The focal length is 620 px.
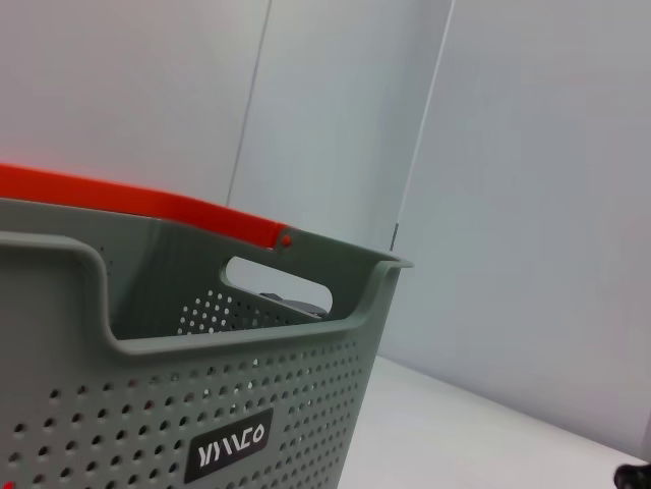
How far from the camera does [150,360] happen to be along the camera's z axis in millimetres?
231

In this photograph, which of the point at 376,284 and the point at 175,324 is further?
the point at 175,324

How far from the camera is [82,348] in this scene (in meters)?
0.210

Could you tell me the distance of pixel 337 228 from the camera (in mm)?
810

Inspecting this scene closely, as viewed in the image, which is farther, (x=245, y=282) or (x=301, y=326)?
(x=245, y=282)

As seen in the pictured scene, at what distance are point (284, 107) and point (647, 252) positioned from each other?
48.8cm

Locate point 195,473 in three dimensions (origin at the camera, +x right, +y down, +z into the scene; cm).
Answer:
(-5.3, 9.7, 27.1)

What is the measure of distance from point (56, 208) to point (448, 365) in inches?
24.29

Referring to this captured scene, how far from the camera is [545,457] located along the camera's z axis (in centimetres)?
67.3

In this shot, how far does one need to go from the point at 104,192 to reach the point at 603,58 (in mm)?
655

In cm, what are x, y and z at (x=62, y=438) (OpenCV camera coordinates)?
(-8.8, 6.5, 21.5)

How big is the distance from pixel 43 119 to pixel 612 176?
2.211 feet

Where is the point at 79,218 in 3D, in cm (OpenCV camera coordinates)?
(-18.3, -2.3, 47.7)

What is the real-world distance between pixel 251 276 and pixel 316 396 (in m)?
0.346

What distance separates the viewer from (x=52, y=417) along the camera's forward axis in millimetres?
210

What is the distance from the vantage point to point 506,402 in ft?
2.828

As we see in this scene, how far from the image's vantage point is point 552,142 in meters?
0.838

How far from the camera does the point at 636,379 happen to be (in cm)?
78.7

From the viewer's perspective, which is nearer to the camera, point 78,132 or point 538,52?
point 78,132

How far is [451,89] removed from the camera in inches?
35.66

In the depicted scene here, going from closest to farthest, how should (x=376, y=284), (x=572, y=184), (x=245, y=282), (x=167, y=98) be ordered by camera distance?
(x=376, y=284) < (x=167, y=98) < (x=245, y=282) < (x=572, y=184)

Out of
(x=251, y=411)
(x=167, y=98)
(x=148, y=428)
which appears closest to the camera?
(x=148, y=428)

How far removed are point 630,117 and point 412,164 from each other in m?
0.292
